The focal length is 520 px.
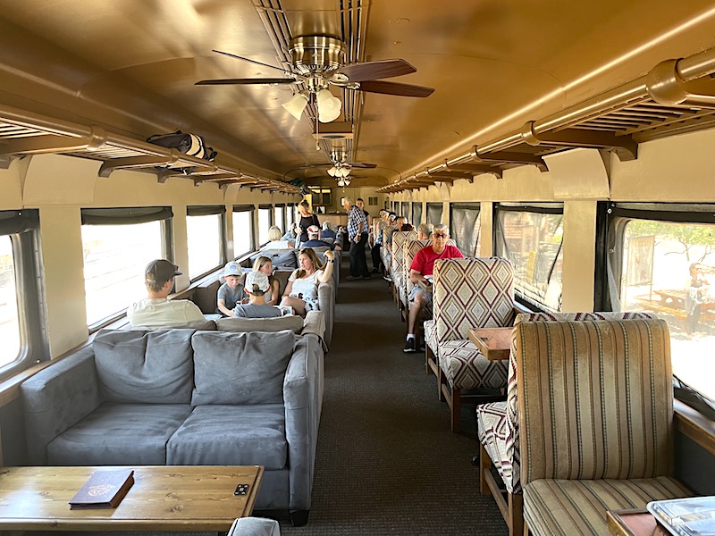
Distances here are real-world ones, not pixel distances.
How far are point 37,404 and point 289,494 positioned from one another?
1.49 metres

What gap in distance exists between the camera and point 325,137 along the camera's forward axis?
252 inches

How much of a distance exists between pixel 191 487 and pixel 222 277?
145 inches

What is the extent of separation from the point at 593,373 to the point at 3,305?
331 centimetres

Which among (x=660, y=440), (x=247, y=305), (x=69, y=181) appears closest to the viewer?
(x=660, y=440)

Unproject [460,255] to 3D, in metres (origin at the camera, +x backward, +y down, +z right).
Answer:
(-6.21, -0.15, 1.23)

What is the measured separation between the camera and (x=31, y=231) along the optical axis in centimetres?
328

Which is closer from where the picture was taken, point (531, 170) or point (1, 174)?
point (1, 174)

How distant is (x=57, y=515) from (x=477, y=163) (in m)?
4.60

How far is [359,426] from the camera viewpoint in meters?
4.12

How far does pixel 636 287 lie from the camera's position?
10.5 feet

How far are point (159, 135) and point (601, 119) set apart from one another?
3519 millimetres

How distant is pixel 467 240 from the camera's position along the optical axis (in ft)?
26.6

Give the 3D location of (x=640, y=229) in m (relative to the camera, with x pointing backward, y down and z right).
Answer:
(-3.13, -0.23, 1.69)

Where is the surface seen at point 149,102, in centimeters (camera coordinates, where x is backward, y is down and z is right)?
(-436, -138, -173)

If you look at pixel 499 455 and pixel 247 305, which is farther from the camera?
pixel 247 305

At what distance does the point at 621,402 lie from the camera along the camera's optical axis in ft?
7.75

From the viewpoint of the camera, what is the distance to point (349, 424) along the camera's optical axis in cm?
416

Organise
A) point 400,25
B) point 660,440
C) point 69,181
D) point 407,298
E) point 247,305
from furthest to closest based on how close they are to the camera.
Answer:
point 407,298 > point 247,305 > point 69,181 > point 400,25 > point 660,440

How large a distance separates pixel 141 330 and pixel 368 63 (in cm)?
231

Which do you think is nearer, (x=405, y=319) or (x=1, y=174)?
(x=1, y=174)

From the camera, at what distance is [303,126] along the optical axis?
712 cm

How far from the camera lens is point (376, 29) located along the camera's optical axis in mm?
2846
